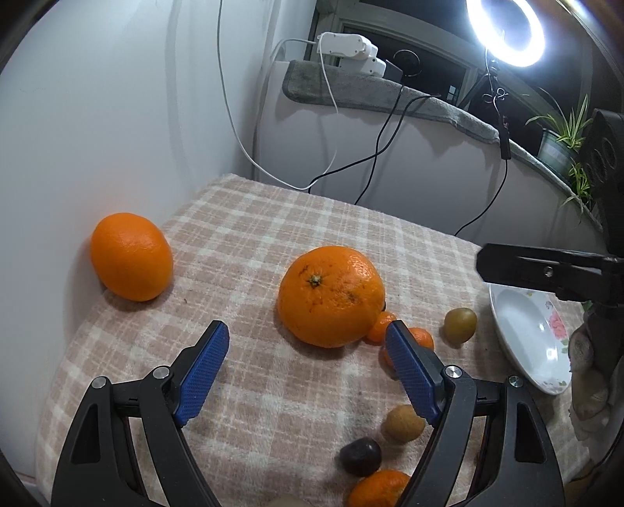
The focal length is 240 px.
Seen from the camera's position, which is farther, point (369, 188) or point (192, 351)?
point (369, 188)

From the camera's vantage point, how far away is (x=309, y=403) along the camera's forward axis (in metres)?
0.131

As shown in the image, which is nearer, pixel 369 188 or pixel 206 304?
pixel 206 304

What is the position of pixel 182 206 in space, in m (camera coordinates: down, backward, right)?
(-0.064, -0.261, -0.154)

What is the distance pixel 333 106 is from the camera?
37.1 centimetres

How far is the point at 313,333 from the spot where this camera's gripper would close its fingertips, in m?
0.017

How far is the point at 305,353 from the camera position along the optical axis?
15.9cm

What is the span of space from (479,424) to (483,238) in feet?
1.649

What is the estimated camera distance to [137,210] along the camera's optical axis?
0.610 feet

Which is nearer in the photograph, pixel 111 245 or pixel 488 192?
pixel 111 245

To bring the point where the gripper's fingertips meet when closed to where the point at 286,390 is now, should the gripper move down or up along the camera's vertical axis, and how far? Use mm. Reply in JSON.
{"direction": "down", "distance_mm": 49}

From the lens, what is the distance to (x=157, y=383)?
0.202 feet

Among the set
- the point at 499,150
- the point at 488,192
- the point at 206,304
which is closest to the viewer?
the point at 206,304

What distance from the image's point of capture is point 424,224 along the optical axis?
497mm

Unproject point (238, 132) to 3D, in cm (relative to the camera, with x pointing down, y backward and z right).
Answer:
(-22.0, -36.3, -12.1)

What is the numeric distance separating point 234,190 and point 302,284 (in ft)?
0.694

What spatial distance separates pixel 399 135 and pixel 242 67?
12.00 inches

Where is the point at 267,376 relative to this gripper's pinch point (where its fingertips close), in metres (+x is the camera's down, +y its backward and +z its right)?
(0.041, -0.009, -0.026)

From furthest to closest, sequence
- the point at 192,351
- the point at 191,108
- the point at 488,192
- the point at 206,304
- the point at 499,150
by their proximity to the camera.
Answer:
the point at 488,192 > the point at 499,150 > the point at 191,108 > the point at 206,304 > the point at 192,351

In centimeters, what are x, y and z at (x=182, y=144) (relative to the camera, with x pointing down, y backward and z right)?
(-13.2, -22.7, -14.5)

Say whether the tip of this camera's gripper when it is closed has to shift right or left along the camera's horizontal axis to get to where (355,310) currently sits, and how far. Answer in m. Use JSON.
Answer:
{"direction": "right", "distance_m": 0.028}

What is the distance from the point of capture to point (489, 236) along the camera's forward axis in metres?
0.473

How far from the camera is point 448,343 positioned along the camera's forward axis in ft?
0.601

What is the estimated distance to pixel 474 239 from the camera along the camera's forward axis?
19.25 inches

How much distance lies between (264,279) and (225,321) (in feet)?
0.175

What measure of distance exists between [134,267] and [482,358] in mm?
308

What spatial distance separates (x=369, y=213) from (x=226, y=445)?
11.93 inches
